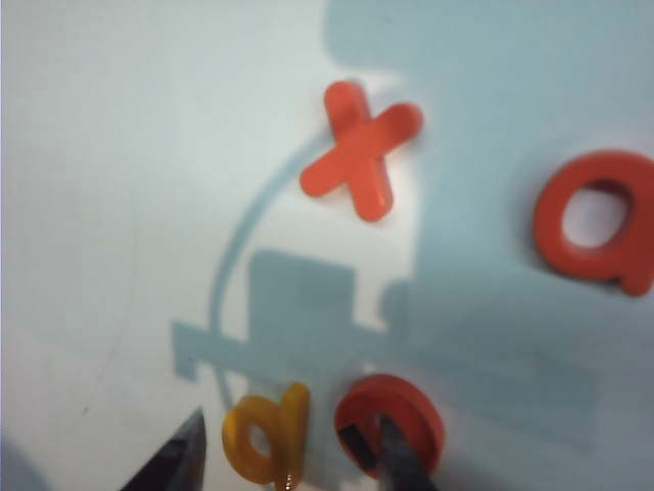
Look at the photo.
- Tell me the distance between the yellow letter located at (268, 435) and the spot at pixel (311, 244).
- about 5.4 cm
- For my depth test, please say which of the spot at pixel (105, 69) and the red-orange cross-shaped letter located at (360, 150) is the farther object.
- the spot at pixel (105, 69)
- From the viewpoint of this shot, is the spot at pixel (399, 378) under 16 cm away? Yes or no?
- yes
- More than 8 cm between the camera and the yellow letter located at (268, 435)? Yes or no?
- yes
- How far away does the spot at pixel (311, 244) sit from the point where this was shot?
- about 10.7 cm
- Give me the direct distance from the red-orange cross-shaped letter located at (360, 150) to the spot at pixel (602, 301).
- about 5.2 cm
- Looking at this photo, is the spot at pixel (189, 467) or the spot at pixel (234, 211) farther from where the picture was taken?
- the spot at pixel (234, 211)
